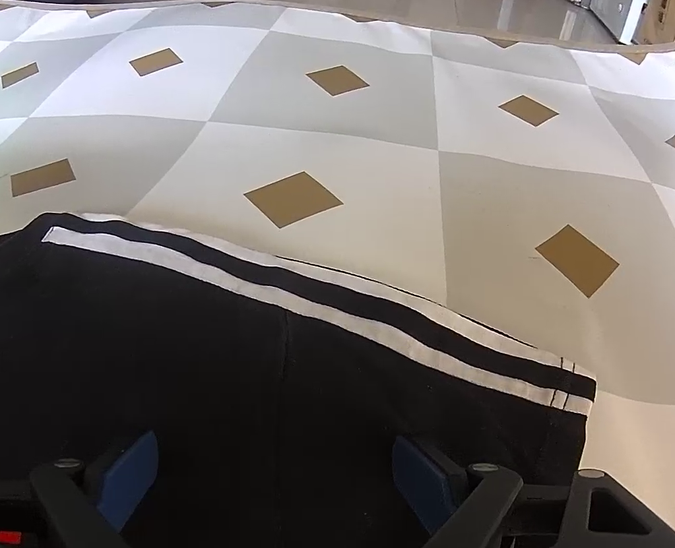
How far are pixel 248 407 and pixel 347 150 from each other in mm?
206

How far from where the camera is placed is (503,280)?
0.24 metres

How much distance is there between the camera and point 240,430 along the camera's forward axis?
151mm

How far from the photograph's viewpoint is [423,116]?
366 millimetres

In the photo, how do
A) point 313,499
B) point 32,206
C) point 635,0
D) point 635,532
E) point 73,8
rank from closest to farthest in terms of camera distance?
1. point 635,532
2. point 313,499
3. point 32,206
4. point 73,8
5. point 635,0

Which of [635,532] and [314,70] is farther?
[314,70]

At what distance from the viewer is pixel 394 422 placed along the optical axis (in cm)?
14.9

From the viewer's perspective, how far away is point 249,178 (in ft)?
0.92

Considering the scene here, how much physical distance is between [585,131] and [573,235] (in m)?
0.15

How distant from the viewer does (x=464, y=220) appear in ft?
0.89

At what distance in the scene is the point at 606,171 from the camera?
0.33 metres

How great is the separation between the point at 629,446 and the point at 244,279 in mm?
177

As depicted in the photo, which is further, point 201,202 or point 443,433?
point 201,202

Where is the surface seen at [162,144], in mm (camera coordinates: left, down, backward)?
(116, -90, -312)

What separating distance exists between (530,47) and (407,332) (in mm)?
473

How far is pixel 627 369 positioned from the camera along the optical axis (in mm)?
204

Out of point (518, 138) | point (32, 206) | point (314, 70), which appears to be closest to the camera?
point (32, 206)

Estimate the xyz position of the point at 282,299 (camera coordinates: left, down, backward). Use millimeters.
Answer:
(21, 9, -183)

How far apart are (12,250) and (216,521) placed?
0.502 feet

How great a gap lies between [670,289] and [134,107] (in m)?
0.39

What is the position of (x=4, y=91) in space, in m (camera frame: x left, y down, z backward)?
(0.324, -0.196, -0.389)

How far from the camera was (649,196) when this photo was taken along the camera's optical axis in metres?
0.30

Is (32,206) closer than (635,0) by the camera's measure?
Yes
